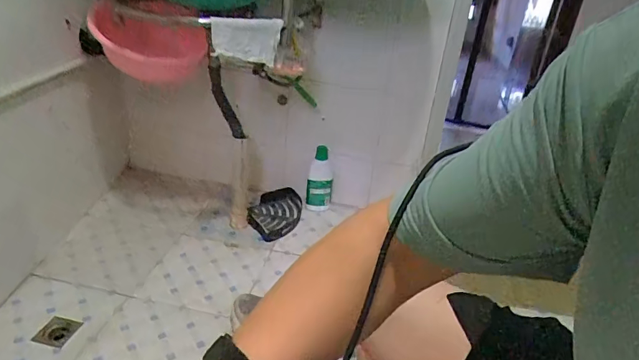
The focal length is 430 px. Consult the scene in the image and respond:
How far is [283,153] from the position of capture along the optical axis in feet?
4.684

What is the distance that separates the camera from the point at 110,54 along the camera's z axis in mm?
1137

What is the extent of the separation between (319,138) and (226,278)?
505 mm

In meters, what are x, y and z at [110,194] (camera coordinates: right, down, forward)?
(-0.664, 0.045, 1.375)

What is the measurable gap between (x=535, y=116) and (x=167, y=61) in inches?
41.46

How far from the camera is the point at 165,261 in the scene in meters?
1.202

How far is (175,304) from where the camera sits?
1.096m

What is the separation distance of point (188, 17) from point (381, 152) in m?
0.844

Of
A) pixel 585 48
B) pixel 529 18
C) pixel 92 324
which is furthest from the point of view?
pixel 529 18

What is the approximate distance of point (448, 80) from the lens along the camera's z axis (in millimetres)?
1430

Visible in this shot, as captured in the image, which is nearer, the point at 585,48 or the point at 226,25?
the point at 585,48

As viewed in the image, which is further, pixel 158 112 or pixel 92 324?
pixel 158 112

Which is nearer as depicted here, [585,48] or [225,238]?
[585,48]

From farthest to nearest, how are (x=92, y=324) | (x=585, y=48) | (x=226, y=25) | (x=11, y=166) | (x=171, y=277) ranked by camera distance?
1. (x=11, y=166)
2. (x=171, y=277)
3. (x=92, y=324)
4. (x=226, y=25)
5. (x=585, y=48)

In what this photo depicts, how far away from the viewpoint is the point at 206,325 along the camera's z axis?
1051mm

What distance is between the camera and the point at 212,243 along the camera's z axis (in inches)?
51.00

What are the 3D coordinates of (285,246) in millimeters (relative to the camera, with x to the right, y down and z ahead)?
(-105, 208, 1341)

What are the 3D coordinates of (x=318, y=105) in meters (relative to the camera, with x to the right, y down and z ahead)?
(-0.003, -0.217, 1.261)

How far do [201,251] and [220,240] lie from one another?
0.083 metres

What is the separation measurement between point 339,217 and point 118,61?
847 millimetres

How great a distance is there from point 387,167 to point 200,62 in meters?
0.763

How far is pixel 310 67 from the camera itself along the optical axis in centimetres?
106.1

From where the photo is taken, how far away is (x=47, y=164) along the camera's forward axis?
131.6 centimetres
